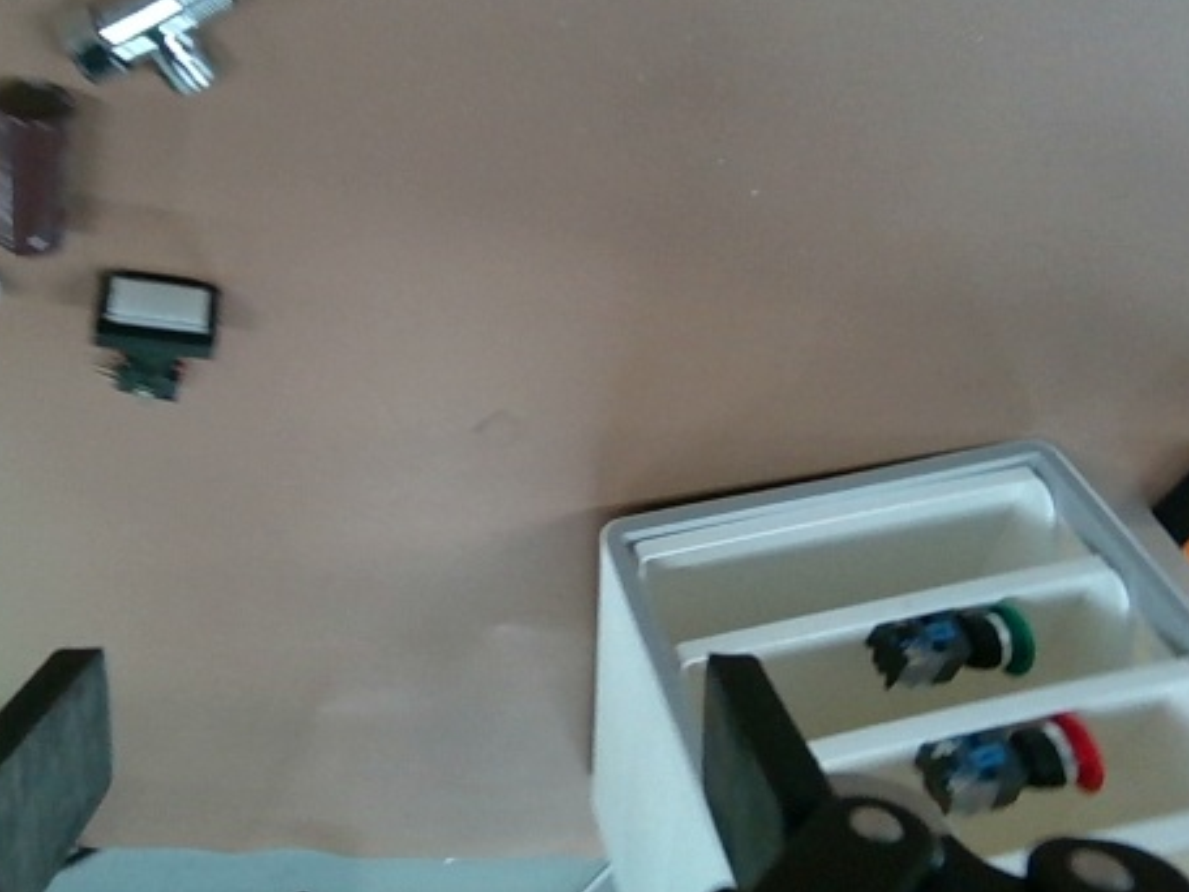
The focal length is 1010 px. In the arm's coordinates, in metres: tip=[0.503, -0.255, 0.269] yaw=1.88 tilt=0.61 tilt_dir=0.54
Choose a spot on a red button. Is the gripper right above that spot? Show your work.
Red button: at (1010, 760)
Going straight down, the gripper lands at: (317, 36)
Gap right in the image ≈ 0.290 m
Gap up in the image ≈ -0.321 m
Image right, in the arm's axes = (cos(yaw), sin(yaw)) = (cos(1.88), sin(1.88)) = (-0.304, 0.953)
Image up, in the arm's axes = (-sin(yaw), cos(yaw)) = (-0.953, -0.304)
Move = gap right * image right + gap up * image up = 0.290 * (-0.304, 0.953) + (-0.321) * (-0.953, -0.304) = (0.218, 0.374) m
New position = tip + move = (0.503, -0.255) + (0.218, 0.374) = (0.721, 0.119) m
Length of the move = sqrt(0.218^2 + 0.374^2) = 0.433 m
Lined up (within 0.02 m)? 0.433 >= 0.02, so no
